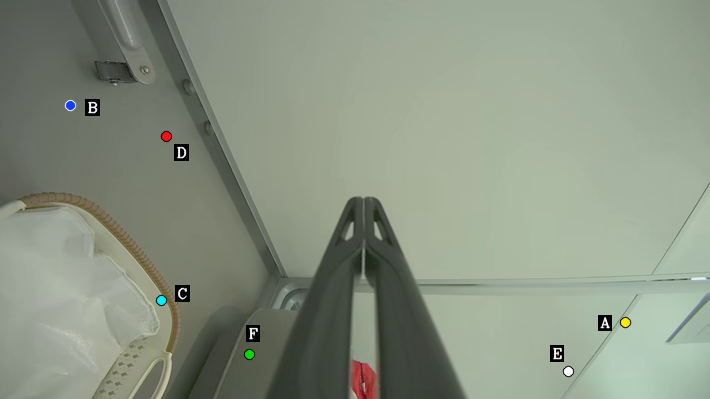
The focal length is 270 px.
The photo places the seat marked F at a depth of 62 cm.
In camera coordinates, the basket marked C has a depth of 40 cm.
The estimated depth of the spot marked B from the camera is 40 cm.
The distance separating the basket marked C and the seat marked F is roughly 31 cm.
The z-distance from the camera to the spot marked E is 97 cm.
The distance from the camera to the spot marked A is 78 cm.
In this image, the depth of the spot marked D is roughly 58 cm.
